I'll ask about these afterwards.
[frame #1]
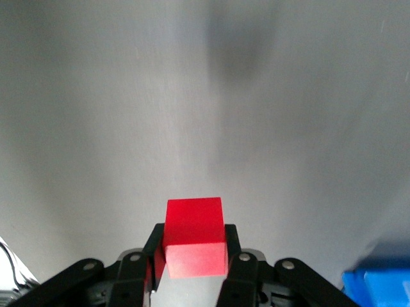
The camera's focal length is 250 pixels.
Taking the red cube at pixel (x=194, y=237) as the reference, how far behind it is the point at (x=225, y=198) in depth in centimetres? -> 18.4 cm
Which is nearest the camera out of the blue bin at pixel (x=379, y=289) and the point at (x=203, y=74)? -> the point at (x=203, y=74)
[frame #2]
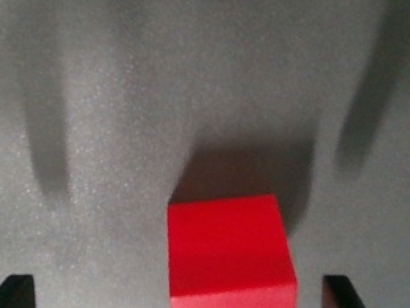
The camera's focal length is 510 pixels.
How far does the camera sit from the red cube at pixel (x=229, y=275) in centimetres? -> 14.0 cm
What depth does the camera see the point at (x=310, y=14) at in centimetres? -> 12.5 cm
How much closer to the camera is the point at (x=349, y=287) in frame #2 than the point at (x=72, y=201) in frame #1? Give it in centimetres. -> 18.1 cm
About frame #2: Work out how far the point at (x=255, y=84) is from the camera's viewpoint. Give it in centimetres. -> 13.7 cm
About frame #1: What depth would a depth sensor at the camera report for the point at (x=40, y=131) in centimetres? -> 25.7 cm
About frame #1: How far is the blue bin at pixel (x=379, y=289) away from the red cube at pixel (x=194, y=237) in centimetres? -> 38.5 cm
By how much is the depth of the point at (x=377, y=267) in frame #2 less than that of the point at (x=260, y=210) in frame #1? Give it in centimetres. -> 13.7 cm
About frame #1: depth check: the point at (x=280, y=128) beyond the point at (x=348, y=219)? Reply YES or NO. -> NO
